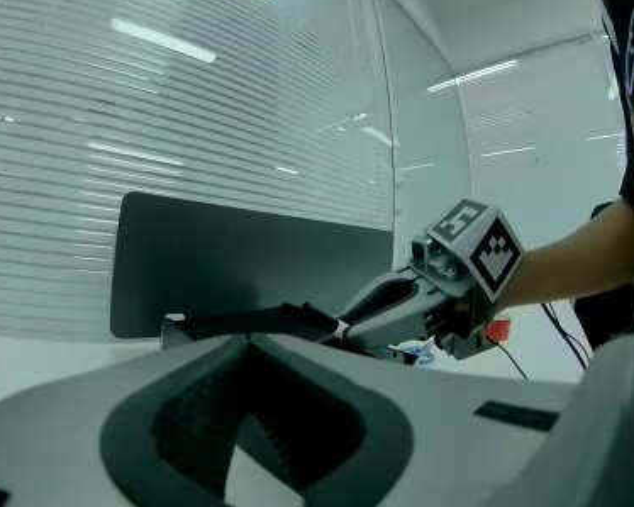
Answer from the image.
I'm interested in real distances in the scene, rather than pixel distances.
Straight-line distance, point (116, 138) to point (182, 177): 13.7 cm.
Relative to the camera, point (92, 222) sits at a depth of 29.6 cm.
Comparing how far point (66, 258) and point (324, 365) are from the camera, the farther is point (66, 258).
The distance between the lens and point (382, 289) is 30.3 cm.
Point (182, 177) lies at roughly 40.3 cm from the camera.
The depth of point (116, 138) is 30.4 cm.
